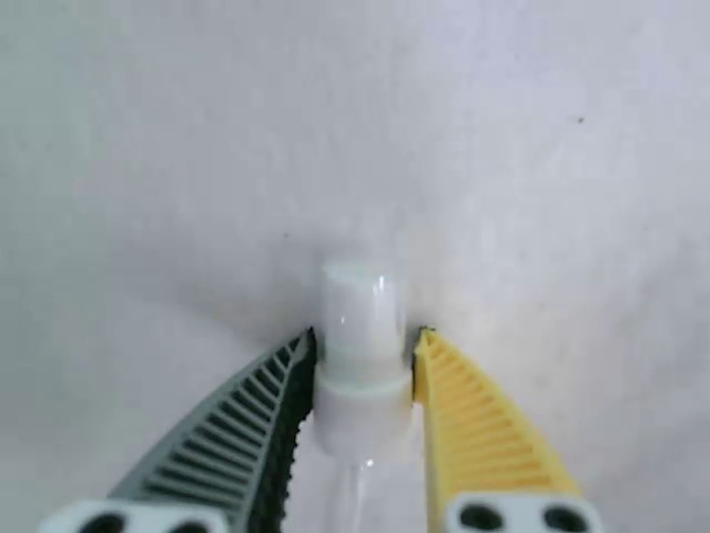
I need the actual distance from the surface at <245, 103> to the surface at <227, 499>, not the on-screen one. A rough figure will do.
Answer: ~88 mm
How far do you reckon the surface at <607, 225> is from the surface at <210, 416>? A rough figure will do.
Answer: ~108 mm
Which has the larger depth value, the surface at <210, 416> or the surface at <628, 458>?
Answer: the surface at <628, 458>
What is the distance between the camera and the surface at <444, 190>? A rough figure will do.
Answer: ~130 mm
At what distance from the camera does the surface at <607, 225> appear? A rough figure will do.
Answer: ~132 mm
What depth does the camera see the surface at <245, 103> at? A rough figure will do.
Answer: ~123 mm
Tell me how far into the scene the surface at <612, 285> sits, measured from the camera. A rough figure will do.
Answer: ~137 mm
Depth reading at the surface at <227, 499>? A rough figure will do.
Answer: ~78 mm
